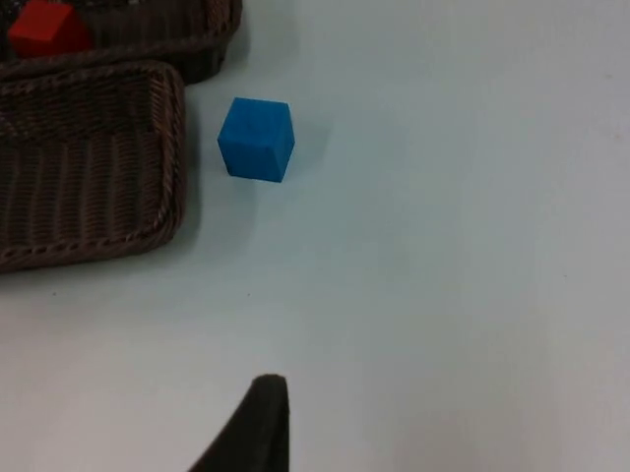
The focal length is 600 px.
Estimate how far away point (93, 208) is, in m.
0.511
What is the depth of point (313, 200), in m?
0.511
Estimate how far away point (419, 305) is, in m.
0.451
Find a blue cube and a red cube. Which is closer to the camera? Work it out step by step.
Blue cube: pixel (257, 142), depth ≈ 48.7 cm
Red cube: pixel (46, 29), depth ≈ 55.8 cm
Comparison: 48.7 < 55.8
Closer to the camera: blue cube
